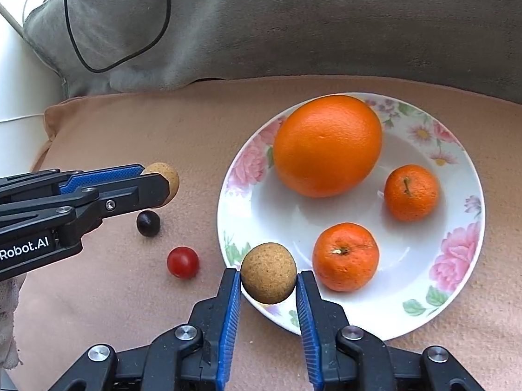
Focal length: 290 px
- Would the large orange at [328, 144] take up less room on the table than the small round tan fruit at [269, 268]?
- No
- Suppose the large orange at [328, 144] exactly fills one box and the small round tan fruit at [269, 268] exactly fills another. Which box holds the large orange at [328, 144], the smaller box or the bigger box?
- The bigger box
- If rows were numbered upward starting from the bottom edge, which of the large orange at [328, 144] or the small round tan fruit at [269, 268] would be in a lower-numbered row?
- The small round tan fruit
